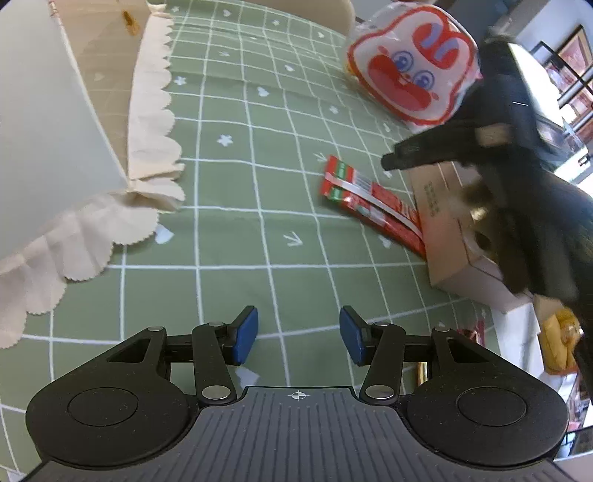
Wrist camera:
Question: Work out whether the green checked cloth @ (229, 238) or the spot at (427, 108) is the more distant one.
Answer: The spot at (427, 108)

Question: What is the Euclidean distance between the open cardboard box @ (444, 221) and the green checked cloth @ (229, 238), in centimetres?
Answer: 21.6 centimetres

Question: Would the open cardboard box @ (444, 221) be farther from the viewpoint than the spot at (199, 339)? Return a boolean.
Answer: True

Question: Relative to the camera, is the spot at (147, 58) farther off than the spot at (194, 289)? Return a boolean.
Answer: True

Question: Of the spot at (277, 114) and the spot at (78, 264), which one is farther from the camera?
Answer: The spot at (277, 114)

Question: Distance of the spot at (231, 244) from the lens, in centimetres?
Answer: 19.1 centimetres

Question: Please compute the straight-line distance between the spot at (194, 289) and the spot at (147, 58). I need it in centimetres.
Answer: 27.6 centimetres

